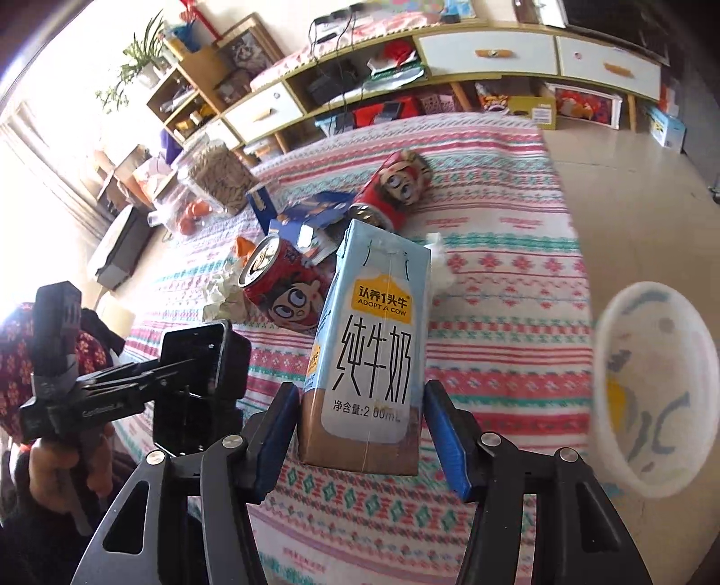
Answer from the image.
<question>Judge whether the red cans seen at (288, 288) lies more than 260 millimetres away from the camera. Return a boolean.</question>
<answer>false</answer>
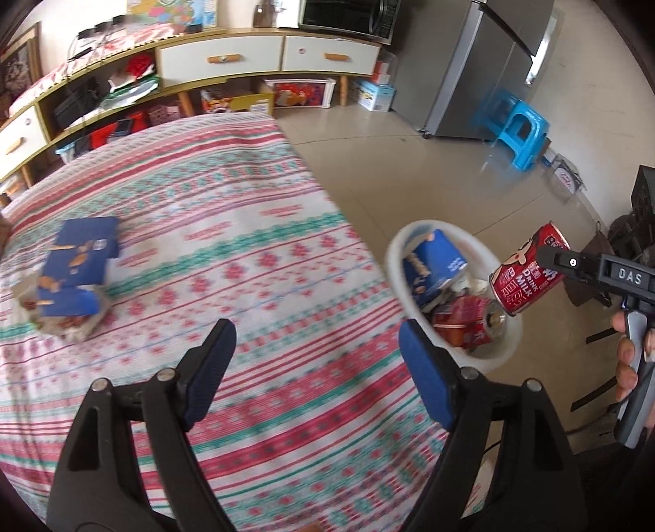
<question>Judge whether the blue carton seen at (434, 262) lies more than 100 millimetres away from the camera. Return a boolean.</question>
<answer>true</answer>
